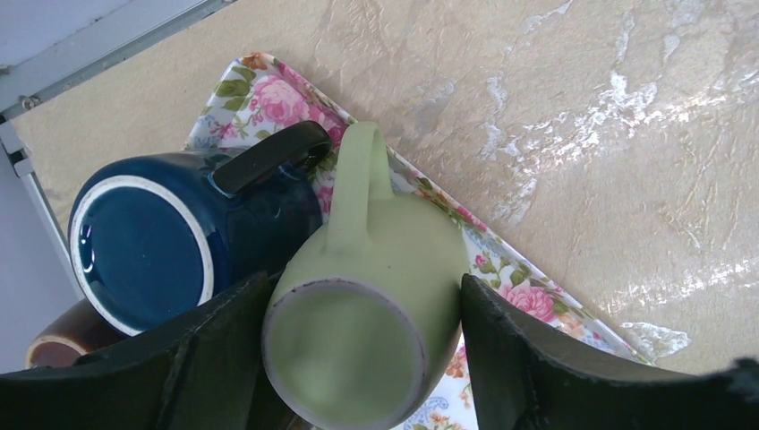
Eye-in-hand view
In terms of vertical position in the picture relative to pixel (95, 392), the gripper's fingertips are further up.
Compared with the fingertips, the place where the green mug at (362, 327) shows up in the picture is lower.
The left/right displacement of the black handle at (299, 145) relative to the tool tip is 3.0cm left.
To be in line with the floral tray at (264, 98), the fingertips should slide 6.0cm left.
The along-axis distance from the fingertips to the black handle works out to 5.6cm.
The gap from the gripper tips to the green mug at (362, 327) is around 3.3cm.
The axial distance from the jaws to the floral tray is 11.6cm.
